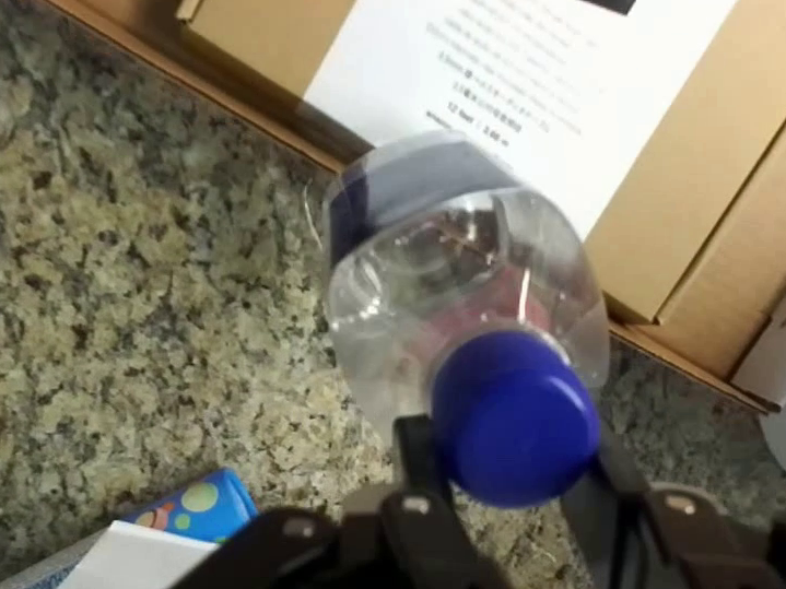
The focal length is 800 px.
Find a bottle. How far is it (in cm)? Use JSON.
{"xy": [448, 257], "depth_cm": 18.7}
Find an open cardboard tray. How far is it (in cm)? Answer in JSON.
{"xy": [779, 240], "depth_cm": 36.9}
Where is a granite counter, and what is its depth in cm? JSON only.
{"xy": [19, 328], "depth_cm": 33.8}
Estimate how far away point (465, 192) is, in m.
0.19
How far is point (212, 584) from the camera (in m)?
0.10
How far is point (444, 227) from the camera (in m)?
0.19
